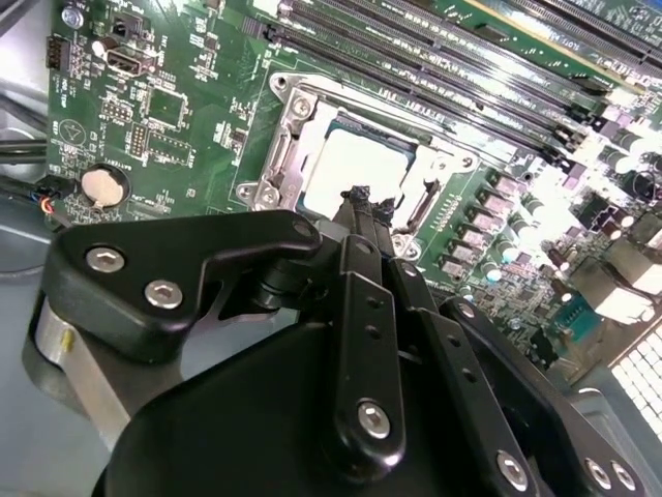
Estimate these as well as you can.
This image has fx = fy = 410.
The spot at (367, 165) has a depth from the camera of 18.9 centimeters.
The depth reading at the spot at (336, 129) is 18.2 centimeters.
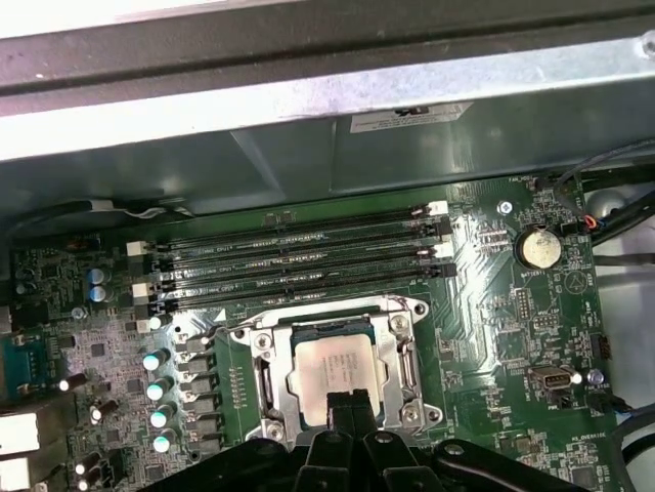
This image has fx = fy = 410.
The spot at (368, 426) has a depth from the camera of 12.4 centimeters.
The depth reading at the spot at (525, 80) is 6.5 centimeters.
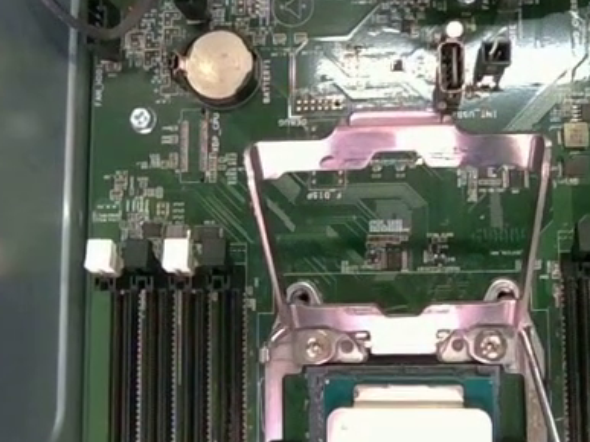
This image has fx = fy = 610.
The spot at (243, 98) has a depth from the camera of 17.5 centimeters.
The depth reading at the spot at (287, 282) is 17.1 centimeters.
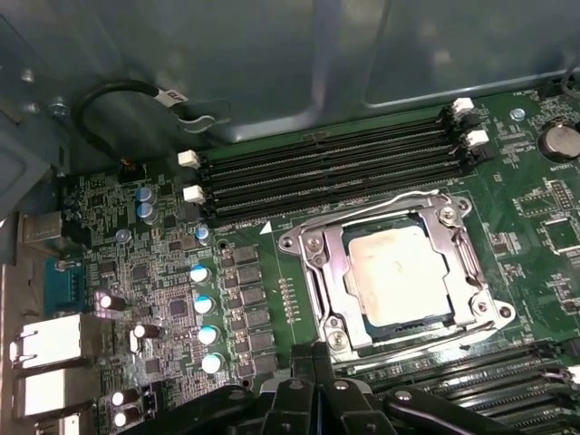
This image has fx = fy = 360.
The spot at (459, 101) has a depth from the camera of 18.8 centimeters.
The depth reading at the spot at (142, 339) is 16.8 centimeters.
